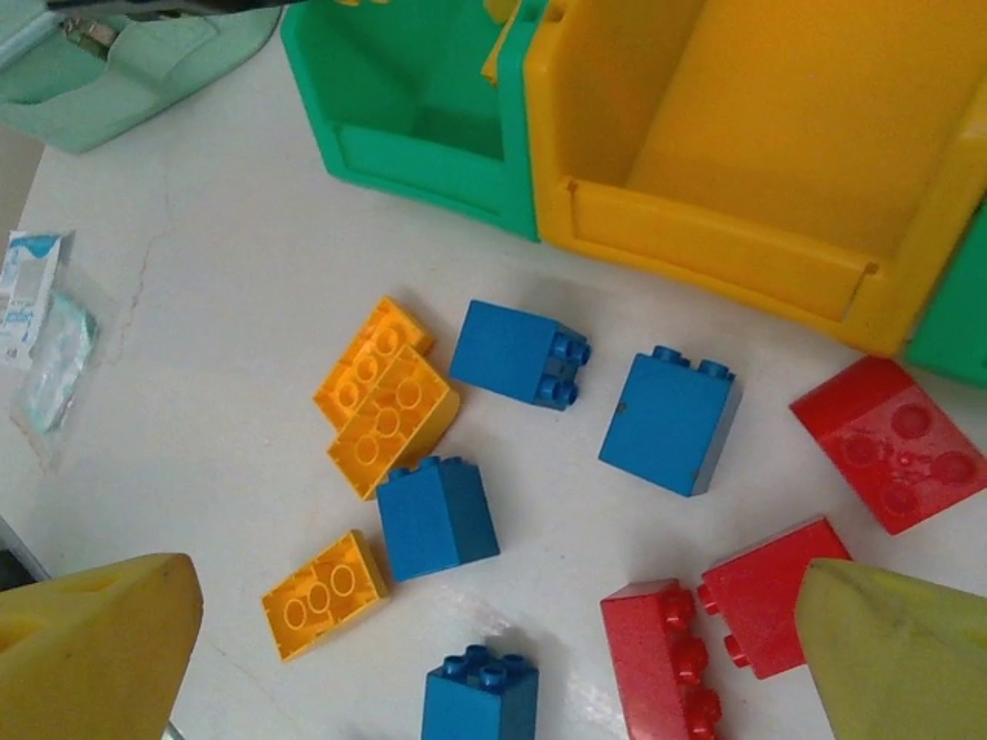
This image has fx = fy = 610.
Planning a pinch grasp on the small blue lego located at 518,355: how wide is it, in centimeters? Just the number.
3.1
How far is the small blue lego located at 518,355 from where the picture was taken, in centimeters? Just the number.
22.2
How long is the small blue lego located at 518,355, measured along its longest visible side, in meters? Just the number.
0.047
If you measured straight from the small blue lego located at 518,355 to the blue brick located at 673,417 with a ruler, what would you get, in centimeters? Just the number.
6.0
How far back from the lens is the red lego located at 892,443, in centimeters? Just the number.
17.4
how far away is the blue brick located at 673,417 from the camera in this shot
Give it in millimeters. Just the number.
192
